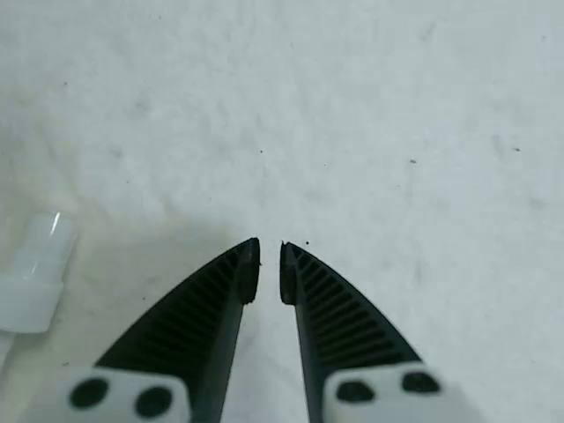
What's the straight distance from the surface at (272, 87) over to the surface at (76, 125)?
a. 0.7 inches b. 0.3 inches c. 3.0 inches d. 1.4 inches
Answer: c. 3.0 inches
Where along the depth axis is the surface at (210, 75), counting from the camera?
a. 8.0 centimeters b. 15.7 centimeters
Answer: b. 15.7 centimeters
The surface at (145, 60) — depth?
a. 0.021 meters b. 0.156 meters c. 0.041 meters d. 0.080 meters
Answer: b. 0.156 meters
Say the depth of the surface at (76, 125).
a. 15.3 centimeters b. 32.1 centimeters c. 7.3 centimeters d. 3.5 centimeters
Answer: a. 15.3 centimeters
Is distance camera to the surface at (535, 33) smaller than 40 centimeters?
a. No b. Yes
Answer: b. Yes
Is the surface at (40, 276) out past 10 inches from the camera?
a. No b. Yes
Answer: a. No
